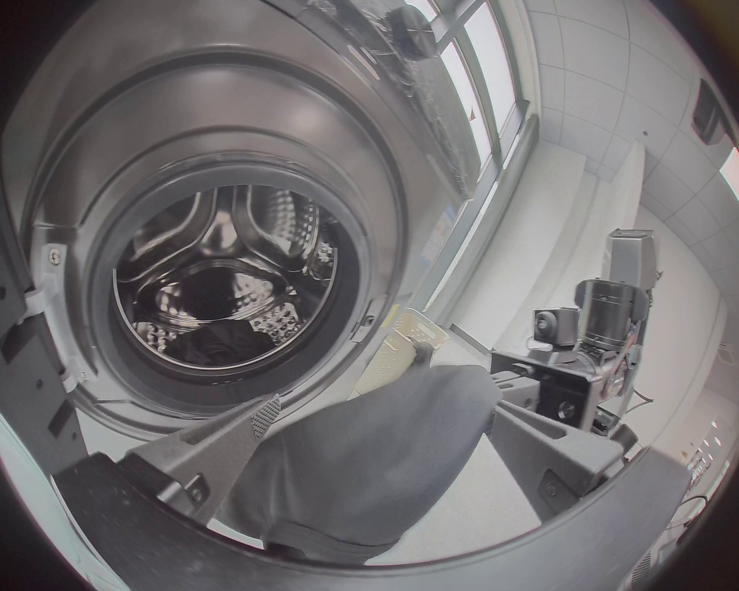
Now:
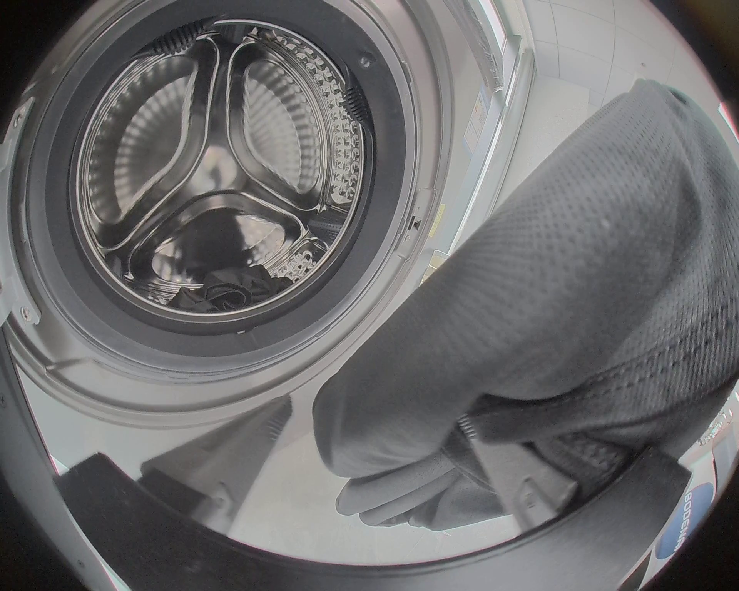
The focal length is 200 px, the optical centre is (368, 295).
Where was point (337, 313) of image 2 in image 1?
[299, 381]
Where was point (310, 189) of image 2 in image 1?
[298, 255]
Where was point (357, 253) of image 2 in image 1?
[321, 338]
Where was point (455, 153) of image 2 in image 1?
[412, 265]
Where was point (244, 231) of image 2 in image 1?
[237, 284]
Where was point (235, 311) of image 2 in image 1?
[226, 366]
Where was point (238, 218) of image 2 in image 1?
[233, 275]
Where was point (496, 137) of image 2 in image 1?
[488, 199]
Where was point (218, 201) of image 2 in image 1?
[219, 262]
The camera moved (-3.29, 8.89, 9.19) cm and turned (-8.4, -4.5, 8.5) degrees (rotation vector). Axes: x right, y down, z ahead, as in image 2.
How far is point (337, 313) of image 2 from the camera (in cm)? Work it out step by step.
Same point in image 1: (299, 381)
Lens distortion: too large to triangulate
Depth: about 24.1 cm
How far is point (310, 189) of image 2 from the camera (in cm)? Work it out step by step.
Same point in image 1: (298, 255)
Lens distortion: too large to triangulate
Depth: about 43.3 cm
